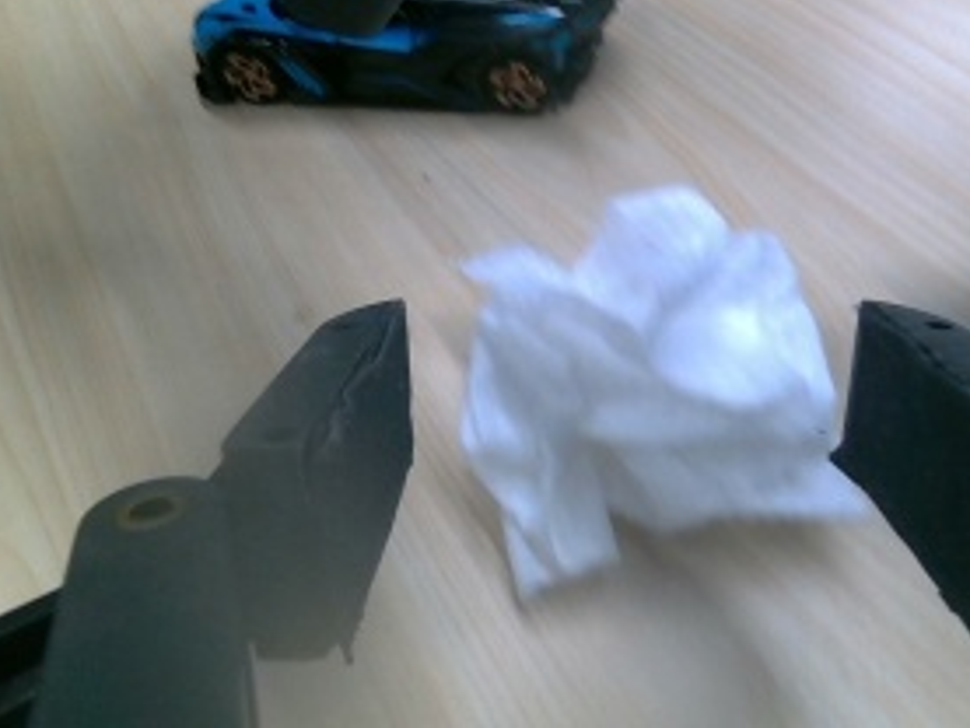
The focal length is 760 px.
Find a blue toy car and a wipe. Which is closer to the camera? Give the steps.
Blue toy car: at (488, 40), depth ~ 22.6 cm
Wipe: at (691, 316), depth ~ 11.1 cm
Compare the depths: 11.1 < 22.6
Closer: wipe
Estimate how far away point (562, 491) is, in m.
0.141
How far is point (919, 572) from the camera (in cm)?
14.6
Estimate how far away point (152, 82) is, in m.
0.268
